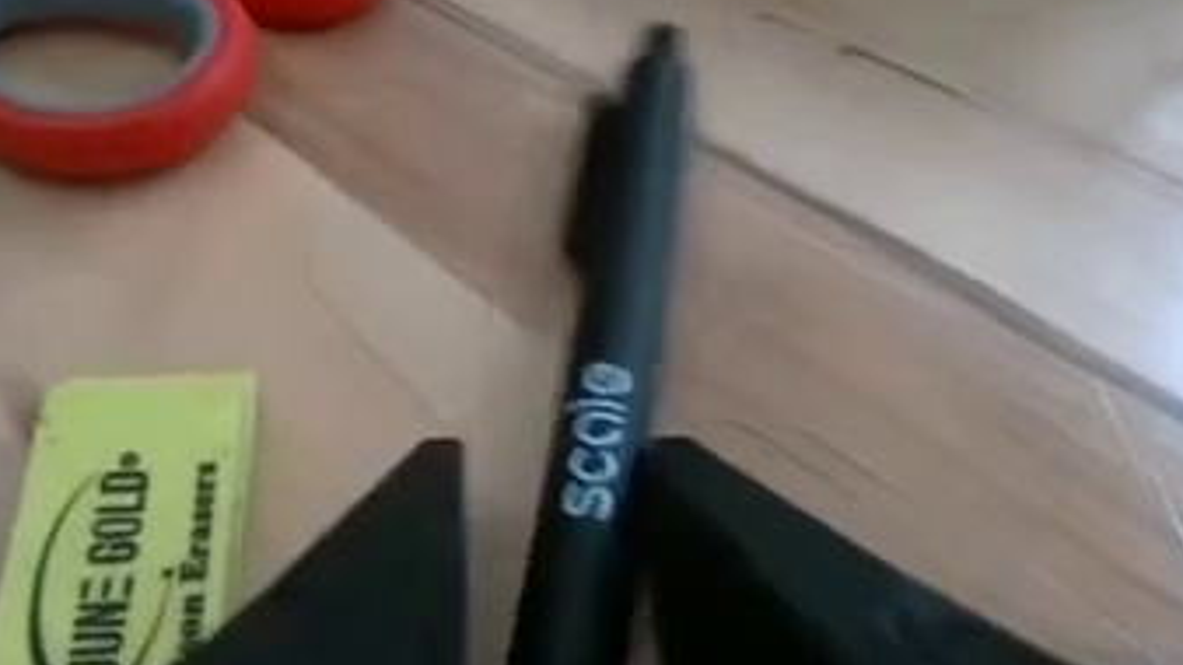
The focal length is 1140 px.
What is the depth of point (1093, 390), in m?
0.110
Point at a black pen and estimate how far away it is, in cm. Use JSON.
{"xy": [586, 488], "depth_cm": 9.1}
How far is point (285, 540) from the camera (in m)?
0.091
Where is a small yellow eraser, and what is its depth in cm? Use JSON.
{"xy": [120, 537], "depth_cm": 8.6}
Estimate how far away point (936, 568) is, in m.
0.095
